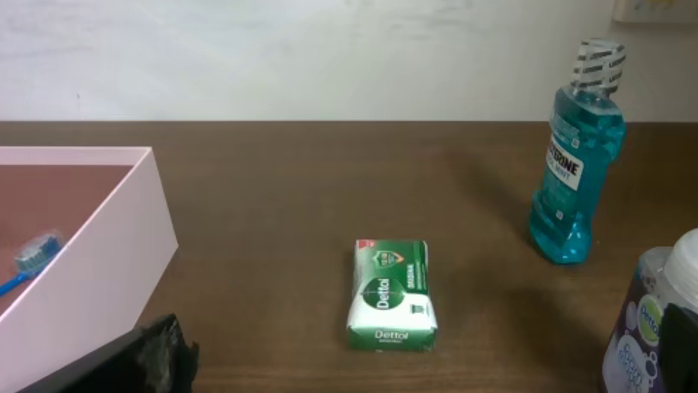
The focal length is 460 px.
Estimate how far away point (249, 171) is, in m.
0.498
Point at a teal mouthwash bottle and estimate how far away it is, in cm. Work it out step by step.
Position in the image: (587, 121)
Edges: (558, 262), (605, 41)
Size in pixels = √((605 - 558)² + (262 - 41)²) = 226 px
Real size ≈ 17.5 cm
Distance from the camera = focal length · real size / size in pixels = 460 · 17.5 / 226 = 35.6 cm
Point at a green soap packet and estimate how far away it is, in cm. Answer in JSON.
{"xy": [390, 326], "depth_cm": 28.4}
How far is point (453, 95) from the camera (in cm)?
62.4
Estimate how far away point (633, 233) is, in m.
0.426
